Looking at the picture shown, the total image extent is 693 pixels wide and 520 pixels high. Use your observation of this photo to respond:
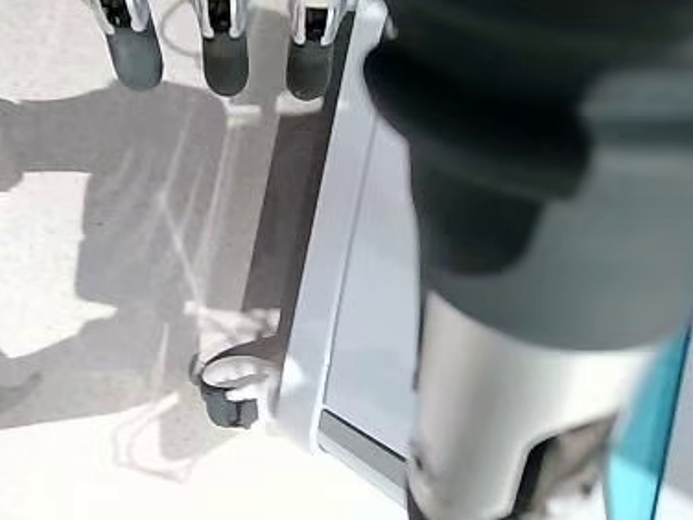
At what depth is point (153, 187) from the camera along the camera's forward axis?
0.709 m

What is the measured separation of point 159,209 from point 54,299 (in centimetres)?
17.4

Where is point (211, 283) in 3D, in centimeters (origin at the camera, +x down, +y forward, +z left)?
(3.2, 77.2, 19.1)

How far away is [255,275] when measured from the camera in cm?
80.9

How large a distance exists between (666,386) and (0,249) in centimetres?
64.3

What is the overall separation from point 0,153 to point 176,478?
49.5cm

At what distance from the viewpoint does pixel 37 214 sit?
24.81 inches

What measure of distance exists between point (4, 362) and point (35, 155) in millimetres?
251

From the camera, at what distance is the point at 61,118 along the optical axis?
2.070ft

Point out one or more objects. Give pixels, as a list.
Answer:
- caster (233, 391)

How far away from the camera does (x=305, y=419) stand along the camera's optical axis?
650 millimetres

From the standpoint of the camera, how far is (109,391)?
0.710 meters

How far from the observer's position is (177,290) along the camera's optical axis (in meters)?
0.745

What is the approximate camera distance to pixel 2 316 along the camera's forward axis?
62.2 cm

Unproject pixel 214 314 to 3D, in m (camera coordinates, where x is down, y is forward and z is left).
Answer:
(0.077, 0.782, 0.188)
